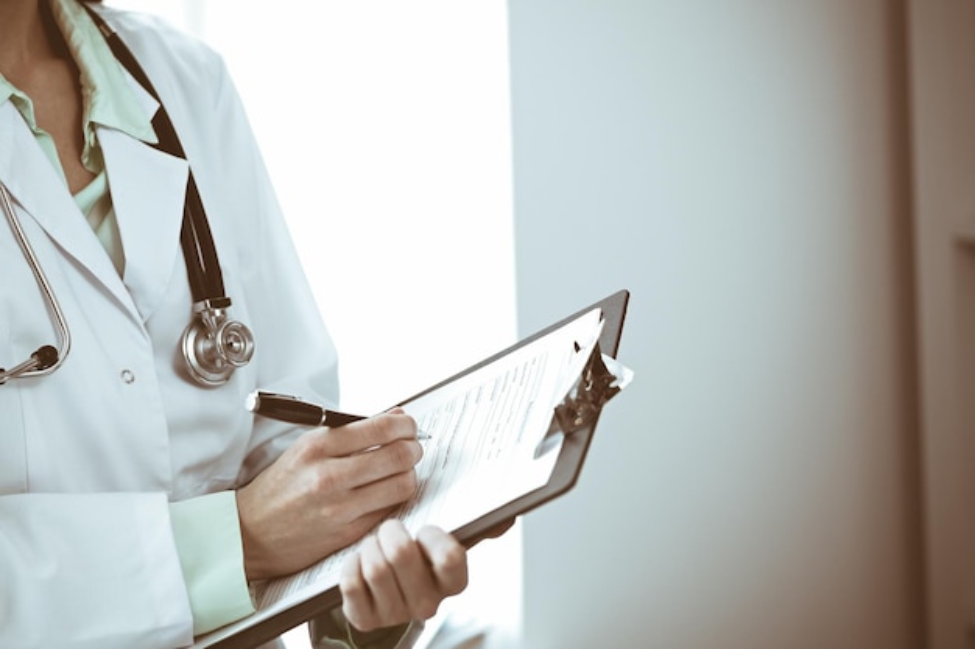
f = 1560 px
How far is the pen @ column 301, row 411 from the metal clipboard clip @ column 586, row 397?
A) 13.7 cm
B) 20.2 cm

B

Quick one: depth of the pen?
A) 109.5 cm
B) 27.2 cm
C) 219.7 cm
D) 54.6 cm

A

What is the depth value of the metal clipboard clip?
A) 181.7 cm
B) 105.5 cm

B

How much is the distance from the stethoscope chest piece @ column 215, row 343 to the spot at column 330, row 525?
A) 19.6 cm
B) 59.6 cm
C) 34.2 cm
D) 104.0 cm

A

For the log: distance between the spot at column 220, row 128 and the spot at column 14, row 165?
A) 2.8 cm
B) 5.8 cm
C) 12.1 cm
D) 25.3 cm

D

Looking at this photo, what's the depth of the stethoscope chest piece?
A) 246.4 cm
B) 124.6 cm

B

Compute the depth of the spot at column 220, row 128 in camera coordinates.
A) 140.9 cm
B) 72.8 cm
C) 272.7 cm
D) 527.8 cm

A

